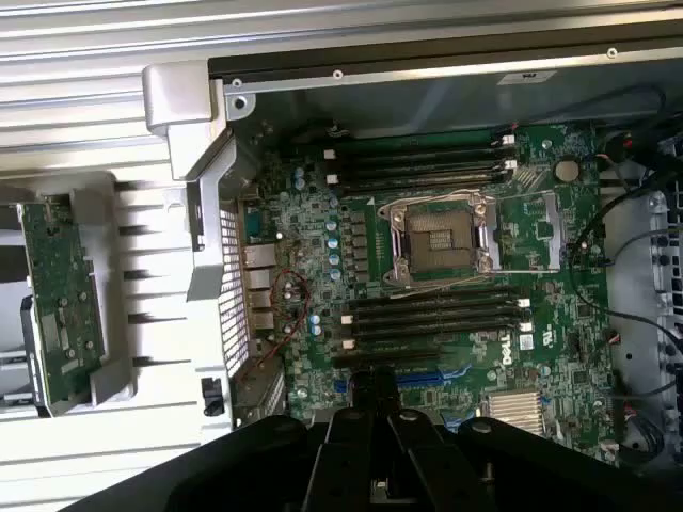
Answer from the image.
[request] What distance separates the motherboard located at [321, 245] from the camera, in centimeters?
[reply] 36.1 centimeters.
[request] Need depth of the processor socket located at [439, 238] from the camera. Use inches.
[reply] 14.2 inches.
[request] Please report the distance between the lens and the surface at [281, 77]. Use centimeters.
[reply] 20.9 centimeters.
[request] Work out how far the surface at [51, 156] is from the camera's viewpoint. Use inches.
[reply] 14.6 inches.
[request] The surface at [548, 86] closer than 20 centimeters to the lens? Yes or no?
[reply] No.
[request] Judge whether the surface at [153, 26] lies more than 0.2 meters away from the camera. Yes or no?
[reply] Yes.
